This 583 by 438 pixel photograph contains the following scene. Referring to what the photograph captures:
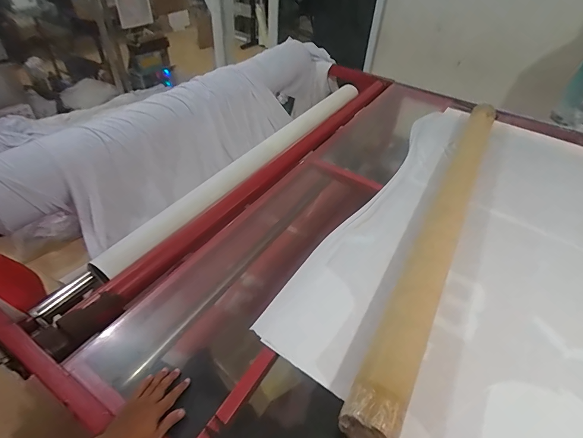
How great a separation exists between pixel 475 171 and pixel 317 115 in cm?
81.0

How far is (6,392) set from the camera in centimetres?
154.3

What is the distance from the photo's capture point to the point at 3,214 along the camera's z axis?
3.633 ft

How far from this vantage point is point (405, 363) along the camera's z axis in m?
0.664

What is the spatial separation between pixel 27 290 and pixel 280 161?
3.624 ft

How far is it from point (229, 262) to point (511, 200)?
1.059 meters

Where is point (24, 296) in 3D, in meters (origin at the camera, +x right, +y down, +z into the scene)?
(-1.028, 0.297, 1.302)

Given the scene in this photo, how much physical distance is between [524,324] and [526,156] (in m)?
0.998

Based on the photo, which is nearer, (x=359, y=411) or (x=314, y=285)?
(x=359, y=411)

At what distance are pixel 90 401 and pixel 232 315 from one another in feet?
1.985

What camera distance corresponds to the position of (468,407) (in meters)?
0.695

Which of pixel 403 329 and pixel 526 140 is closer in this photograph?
pixel 403 329

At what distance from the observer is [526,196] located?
1265 mm

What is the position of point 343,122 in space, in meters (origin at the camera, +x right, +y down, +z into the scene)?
(0.253, -0.468, 1.614)

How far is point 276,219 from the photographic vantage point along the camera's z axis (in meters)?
1.384

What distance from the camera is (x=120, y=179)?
1336 mm

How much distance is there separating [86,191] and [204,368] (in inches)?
30.37

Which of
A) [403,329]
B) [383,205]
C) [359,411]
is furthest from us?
[383,205]

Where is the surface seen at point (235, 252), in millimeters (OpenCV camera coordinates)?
(-185, 112, 1113)

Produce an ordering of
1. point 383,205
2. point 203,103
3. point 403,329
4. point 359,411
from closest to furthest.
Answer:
point 359,411 < point 403,329 < point 383,205 < point 203,103

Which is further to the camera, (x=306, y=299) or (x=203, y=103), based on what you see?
(x=203, y=103)

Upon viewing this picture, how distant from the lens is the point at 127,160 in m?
1.328

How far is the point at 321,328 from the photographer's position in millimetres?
982
